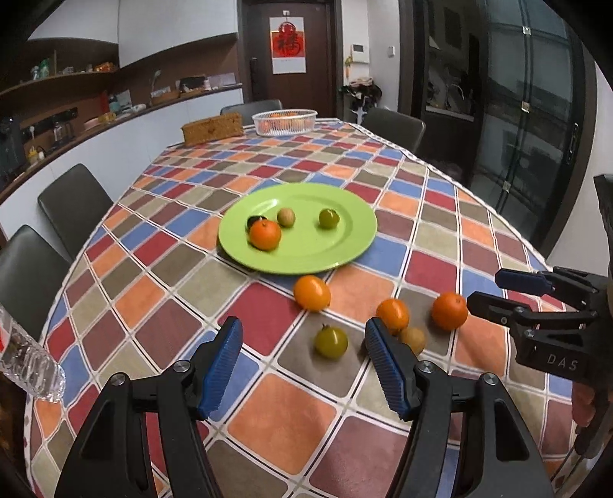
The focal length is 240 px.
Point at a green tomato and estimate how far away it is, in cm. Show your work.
Location: (330, 339)
Endpoints: (316, 335), (346, 349)
Span in pixels = sqrt((346 - 316)**2 + (349 - 335)**2) = 33 px
True span ~ 2.8 cm
Distance from the camera = focal length * true span / span in pixels = 240 * 2.8 / 33 = 20.4 cm
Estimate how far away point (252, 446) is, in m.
0.137
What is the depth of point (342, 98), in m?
1.944
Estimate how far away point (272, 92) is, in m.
1.913
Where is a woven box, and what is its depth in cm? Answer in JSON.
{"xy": [228, 125], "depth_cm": 81.4}
